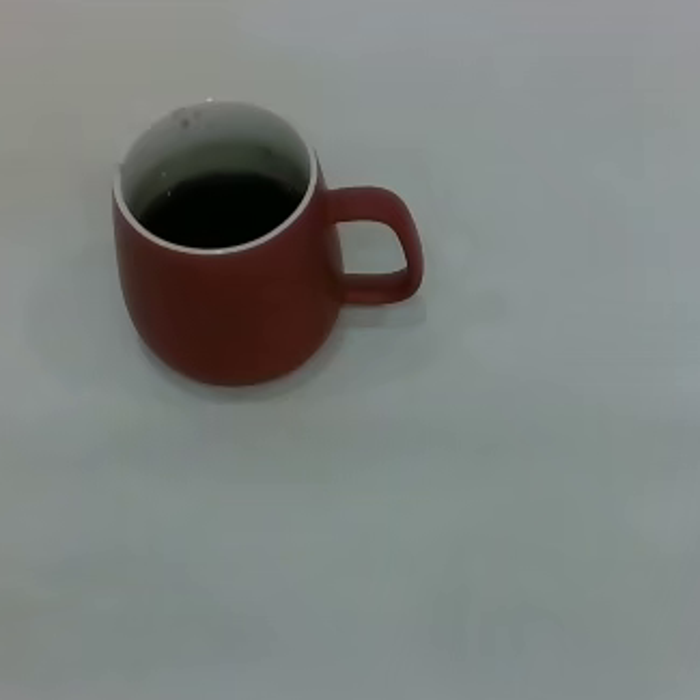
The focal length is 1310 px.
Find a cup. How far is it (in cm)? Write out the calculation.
Location: (233, 253)
Opposite edges: (171, 112), (320, 346)
Size in pixels = sqrt((320 - 171)^2 + (346 - 112)^2) = 277 px
True size ≈ 11.3 cm
Depth = focal length * true size / size in pixels = 1310 * 11.3 / 277 = 53.4 cm
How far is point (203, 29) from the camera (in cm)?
68.2
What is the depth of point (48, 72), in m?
0.665
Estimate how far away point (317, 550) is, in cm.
53.2
